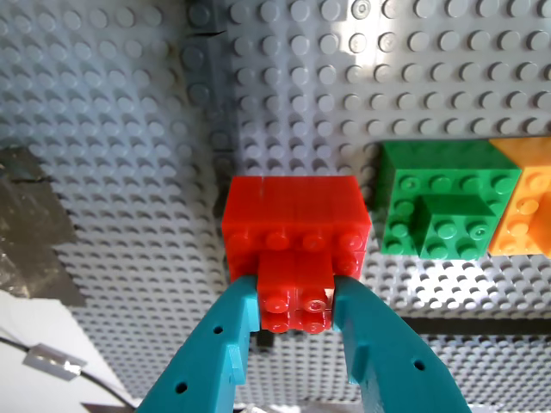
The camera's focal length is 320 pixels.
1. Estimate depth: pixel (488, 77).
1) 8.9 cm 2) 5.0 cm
1)
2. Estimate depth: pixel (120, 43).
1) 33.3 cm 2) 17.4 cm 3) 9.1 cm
3)
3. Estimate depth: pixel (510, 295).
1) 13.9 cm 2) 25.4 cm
1)
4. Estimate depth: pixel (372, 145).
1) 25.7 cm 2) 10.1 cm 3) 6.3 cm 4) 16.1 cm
2)
